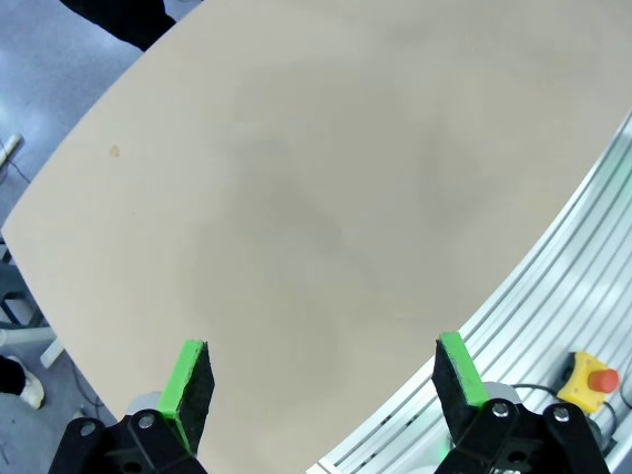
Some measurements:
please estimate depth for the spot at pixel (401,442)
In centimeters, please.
56.7
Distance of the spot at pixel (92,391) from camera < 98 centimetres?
No
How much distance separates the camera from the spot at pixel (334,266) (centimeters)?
47.5
